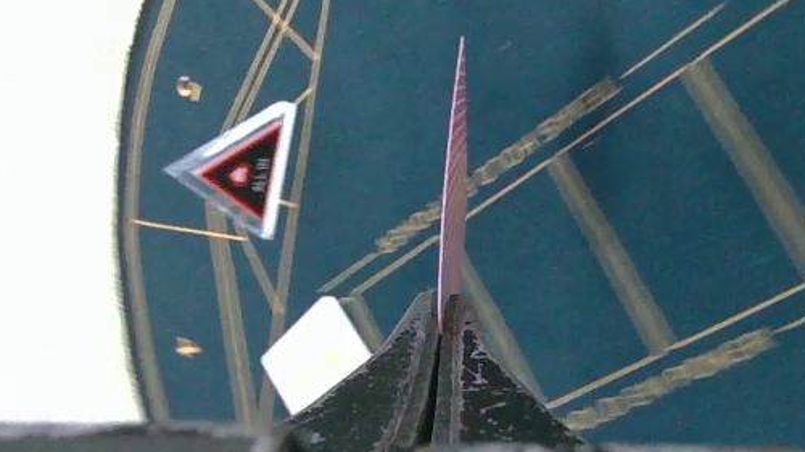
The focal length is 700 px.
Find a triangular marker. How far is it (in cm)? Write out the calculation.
Location: (240, 169)
Edges: (216, 206), (291, 105)
Size in pixels = √((291 - 216)² + (206 - 105)²) = 126 px
Real size ≈ 6.4 cm
Distance from the camera = focal length × real size / size in pixels = 700 × 6.4 / 126 = 35.6 cm
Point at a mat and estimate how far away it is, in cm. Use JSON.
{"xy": [796, 213], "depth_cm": 23.9}
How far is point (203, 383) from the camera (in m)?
0.40
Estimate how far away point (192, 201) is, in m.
0.40
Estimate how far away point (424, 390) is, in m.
0.09
